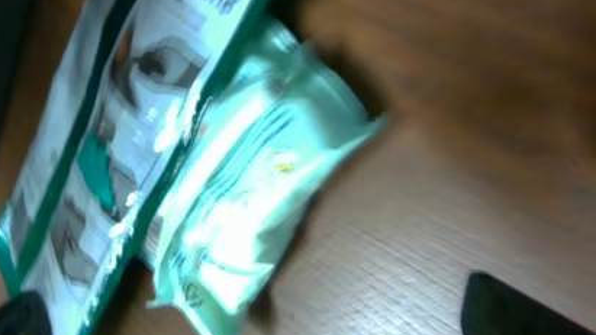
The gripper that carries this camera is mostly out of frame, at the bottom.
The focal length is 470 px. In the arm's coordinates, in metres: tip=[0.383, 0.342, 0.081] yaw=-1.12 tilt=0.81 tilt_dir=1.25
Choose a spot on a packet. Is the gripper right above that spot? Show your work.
Packet: at (287, 122)
Spot straight below the gripper: (395, 270)
Gap right in the image ≈ -0.023 m
Gap up in the image ≈ 0.050 m
Image right, in the arm's axes = (cos(yaw), sin(yaw)) = (cos(-1.12), sin(-1.12)) = (0.436, -0.900)
Image up, in the arm's axes = (-sin(yaw), cos(yaw)) = (0.900, 0.436)
Move = gap right * image right + gap up * image up = -0.023 * (0.436, -0.900) + 0.050 * (0.900, 0.436) = (0.035, 0.042) m
Goal = tip + move = (0.383, 0.342) + (0.035, 0.042) = (0.418, 0.384) m
Length of the move = sqrt(0.035^2 + 0.042^2) = 0.055 m
Lined up (within 0.02 m)? 0.055 >= 0.02, so no
